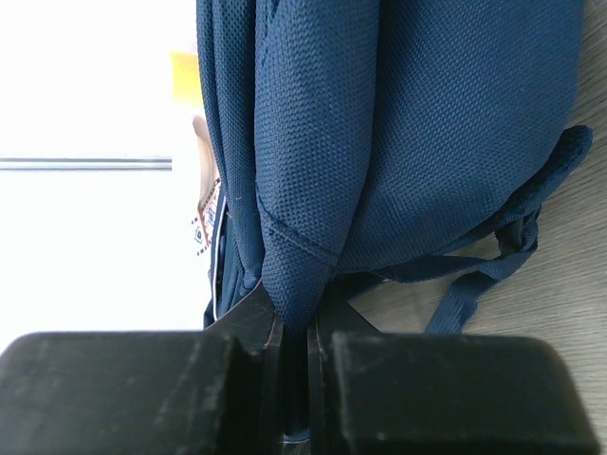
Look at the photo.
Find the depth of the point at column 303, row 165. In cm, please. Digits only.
7.6

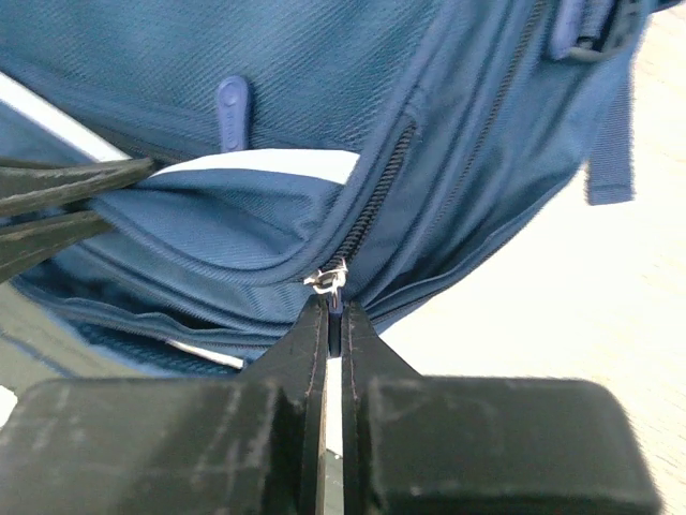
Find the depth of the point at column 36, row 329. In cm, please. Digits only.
30.2

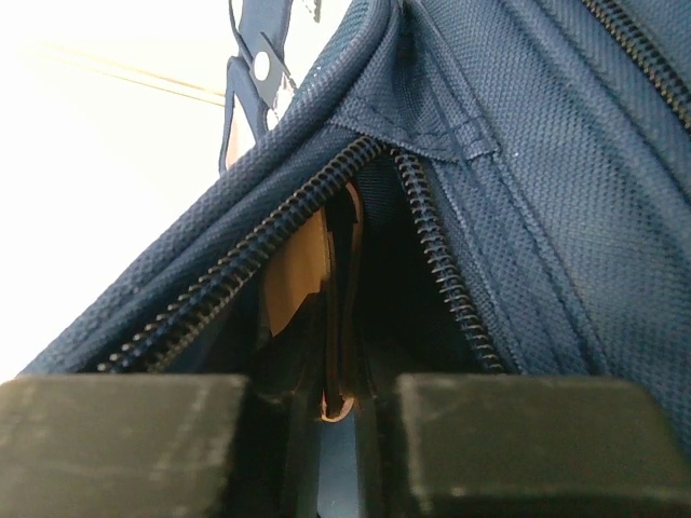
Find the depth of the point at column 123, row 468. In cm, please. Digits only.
3.0

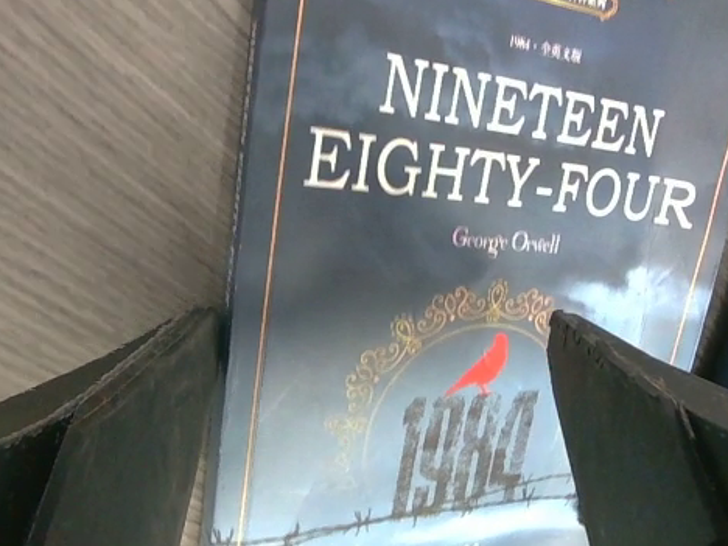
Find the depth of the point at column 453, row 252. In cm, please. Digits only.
16.3

